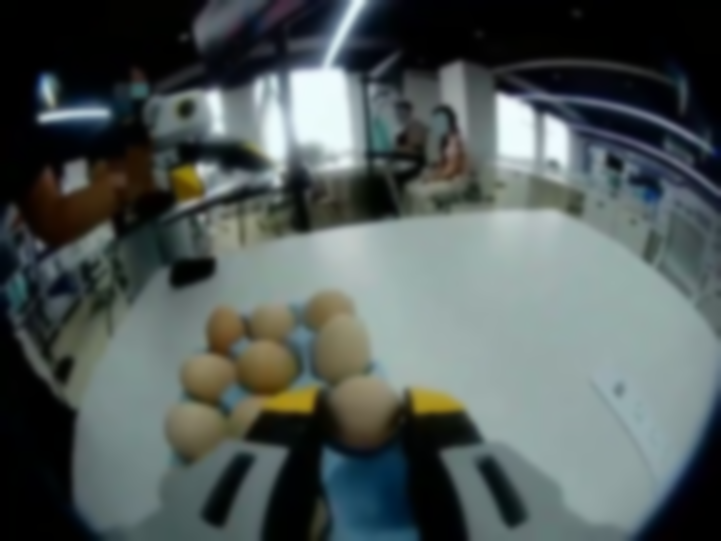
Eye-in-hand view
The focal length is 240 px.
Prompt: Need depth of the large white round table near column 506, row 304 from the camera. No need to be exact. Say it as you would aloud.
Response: twenty-three centimetres

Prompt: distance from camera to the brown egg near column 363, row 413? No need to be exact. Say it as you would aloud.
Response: ten centimetres

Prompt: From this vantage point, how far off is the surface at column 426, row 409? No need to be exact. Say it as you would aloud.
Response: eight centimetres

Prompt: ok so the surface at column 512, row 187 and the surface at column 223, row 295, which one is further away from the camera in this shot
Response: the surface at column 512, row 187

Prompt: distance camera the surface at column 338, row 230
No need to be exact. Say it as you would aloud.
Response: forty-six centimetres

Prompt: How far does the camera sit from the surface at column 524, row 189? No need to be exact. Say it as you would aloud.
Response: two hundred twelve centimetres

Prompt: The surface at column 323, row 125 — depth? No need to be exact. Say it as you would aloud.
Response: three hundred forty-three centimetres

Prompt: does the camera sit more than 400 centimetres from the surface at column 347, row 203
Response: nope

